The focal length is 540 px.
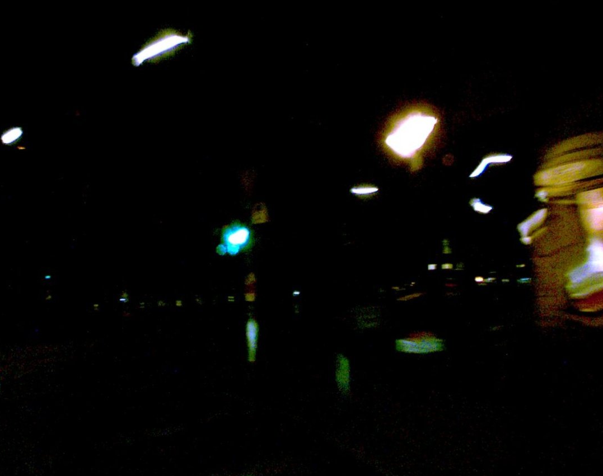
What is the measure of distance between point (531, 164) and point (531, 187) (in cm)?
156

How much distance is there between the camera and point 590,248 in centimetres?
1113

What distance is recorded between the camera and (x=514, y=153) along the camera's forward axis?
33.7 ft

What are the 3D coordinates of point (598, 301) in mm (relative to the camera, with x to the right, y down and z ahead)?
(4405, 1006, 9304)

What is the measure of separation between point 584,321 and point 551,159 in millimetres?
2563

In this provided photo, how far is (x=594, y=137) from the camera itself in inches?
323

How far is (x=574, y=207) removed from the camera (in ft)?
31.4

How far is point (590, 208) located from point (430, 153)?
3130 millimetres

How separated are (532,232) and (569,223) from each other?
1.91ft

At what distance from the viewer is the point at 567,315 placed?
30.8 ft

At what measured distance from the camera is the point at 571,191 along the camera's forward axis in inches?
320

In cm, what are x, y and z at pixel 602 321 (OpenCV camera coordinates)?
(428, 125, 892)

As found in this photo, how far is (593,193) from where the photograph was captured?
9.78 m

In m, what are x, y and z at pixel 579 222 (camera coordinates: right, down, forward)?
(4.22, -0.19, 9.60)

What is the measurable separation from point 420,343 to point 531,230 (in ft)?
11.0

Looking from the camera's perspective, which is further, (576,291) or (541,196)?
(576,291)

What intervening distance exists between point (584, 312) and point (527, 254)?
1.30 meters

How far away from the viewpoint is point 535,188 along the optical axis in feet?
28.3

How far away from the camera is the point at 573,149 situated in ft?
27.3
